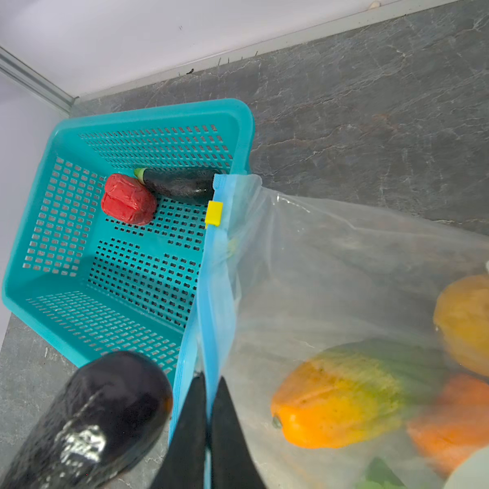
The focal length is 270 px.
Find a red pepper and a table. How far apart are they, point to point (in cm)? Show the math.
Red pepper: at (128, 199), depth: about 38.0 cm
Table: at (404, 106), depth: about 26.3 cm
Offset across the image: about 30.6 cm
Depth offset = 38.0 - 26.3 = 11.7 cm
Distance = sqrt(offset across the image^2 + depth offset^2) = sqrt(30.6^2 + 11.7^2) = 32.8 cm
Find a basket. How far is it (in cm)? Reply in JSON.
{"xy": [54, 220], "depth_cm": 44.0}
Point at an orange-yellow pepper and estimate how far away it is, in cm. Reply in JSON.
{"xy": [340, 402], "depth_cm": 20.1}
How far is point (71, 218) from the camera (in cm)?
45.7
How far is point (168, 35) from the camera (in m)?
0.432
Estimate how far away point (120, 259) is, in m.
0.434
